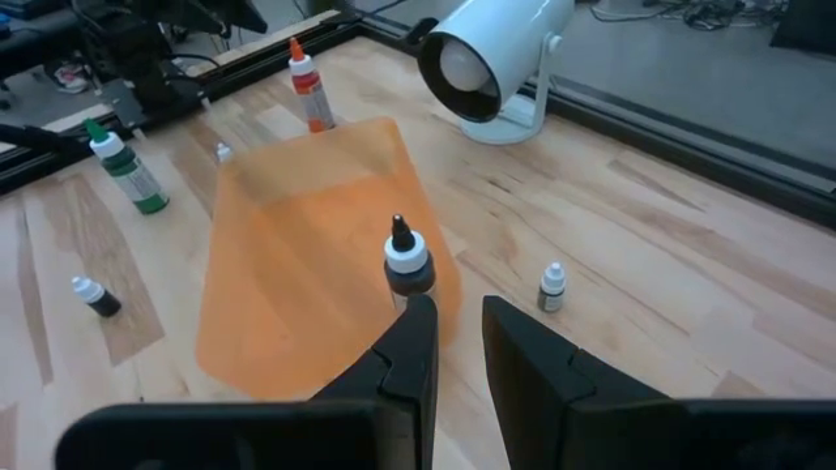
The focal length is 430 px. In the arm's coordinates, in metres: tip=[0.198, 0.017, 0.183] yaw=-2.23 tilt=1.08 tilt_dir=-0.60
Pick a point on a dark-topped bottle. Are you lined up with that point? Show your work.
Dark-topped bottle: pixel (406, 261)
Spot straight below the gripper: below the picture
Error right in the picture ≈ -0.032 m
Error up in the picture ≈ 0.115 m
Picture right, in the arm's axes = (cos(yaw), sin(yaw)) = (cos(-2.23), sin(-2.23)) = (-0.612, -0.790)
Picture up, in the arm's axes = (-sin(yaw), cos(yaw)) = (0.790, -0.612)
Move = error right × picture right + error up × picture up = -0.032 × (-0.612, -0.790) + 0.115 × (0.790, -0.612) = (0.110, -0.045) m
New position = tip + move = (0.198, 0.017) + (0.110, -0.045) = (0.308, -0.028) m
Length of the move = √(0.110² + (-0.045)²) = 0.119 m
Lined up (within 0.02 m)? 0.119 ≥ 0.02, so no
